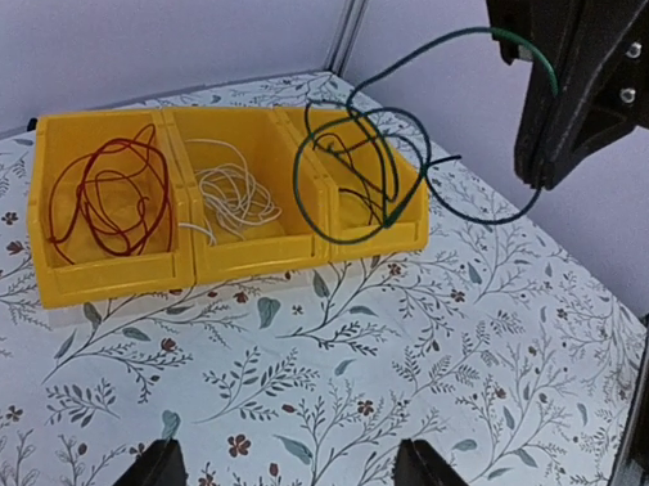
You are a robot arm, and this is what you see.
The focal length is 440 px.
the yellow plastic bin near (97, 274) horizontal side vs hand: left
fingertip approach offset of the yellow plastic bin near (97, 274): 0.20 m
